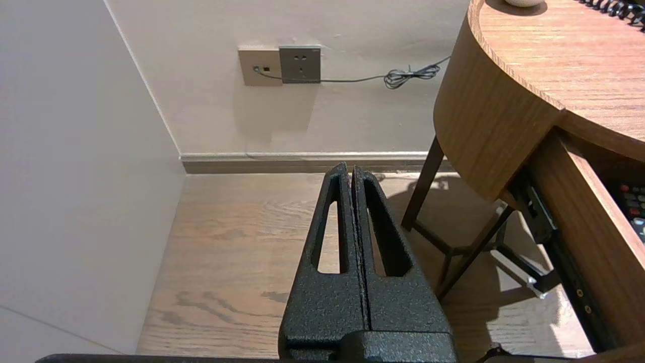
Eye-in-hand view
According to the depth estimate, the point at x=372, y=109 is 29.9 inches from the camera.
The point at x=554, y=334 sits 26.1 inches from the camera.
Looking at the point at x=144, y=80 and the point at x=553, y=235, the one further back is the point at x=144, y=80.
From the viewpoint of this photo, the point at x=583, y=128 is 11.4 inches away.
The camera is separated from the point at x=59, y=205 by 17.4 inches.
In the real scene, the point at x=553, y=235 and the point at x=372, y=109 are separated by 20.2 inches, point to point.
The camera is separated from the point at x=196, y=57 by 25.2 inches.
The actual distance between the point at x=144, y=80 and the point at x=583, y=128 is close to 28.6 inches.
